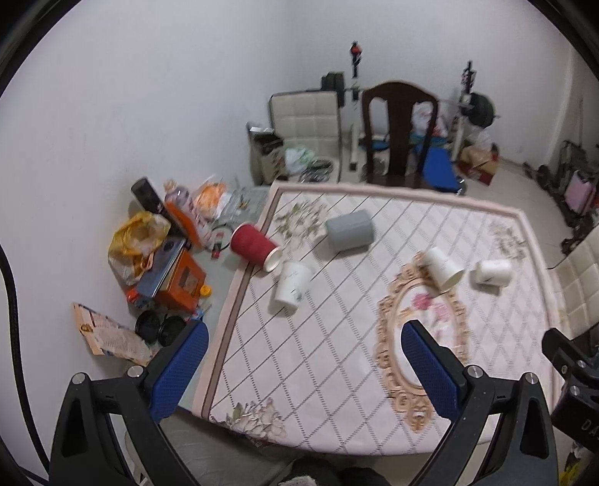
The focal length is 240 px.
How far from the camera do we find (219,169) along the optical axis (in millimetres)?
893

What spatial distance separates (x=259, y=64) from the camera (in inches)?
40.51

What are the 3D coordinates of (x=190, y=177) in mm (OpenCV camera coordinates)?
(-375, -227, 730)

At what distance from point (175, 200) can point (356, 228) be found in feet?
1.434

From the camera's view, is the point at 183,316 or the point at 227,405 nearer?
the point at 227,405

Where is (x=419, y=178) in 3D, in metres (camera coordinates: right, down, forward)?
(0.723, -0.396, 1.256)

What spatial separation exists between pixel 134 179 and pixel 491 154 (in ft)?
8.363

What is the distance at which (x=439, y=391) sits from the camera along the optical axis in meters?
0.068

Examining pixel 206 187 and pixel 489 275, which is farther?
pixel 206 187

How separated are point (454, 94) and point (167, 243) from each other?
8.300 ft

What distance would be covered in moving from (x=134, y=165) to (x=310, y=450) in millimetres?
769

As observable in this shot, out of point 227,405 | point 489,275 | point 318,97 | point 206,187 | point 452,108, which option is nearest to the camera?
point 227,405

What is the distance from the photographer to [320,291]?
518mm

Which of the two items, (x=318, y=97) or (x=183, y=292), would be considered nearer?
(x=183, y=292)

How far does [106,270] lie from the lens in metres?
0.432

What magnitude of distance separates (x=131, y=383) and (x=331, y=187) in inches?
28.44

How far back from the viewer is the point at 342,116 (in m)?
2.027

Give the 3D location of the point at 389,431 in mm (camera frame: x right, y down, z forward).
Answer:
(167, 347, 309)

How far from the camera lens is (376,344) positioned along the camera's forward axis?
1.393 feet

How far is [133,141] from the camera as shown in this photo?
1.523ft

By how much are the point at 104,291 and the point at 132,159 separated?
1.127 ft

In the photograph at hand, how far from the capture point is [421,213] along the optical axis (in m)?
0.620

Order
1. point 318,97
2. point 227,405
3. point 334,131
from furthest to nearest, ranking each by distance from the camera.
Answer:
point 334,131 → point 318,97 → point 227,405
